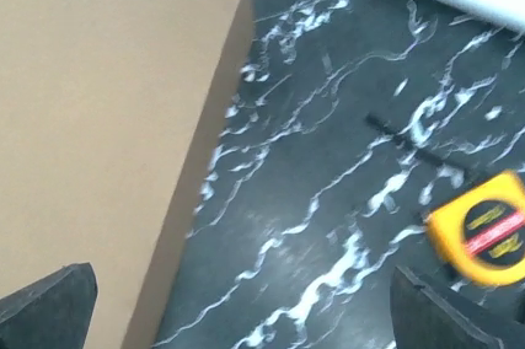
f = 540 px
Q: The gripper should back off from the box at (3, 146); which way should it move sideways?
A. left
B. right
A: B.
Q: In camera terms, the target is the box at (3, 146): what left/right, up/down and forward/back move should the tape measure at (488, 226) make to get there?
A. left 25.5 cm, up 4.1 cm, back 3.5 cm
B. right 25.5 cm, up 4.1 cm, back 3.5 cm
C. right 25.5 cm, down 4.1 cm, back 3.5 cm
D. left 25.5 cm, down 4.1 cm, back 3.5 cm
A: A.
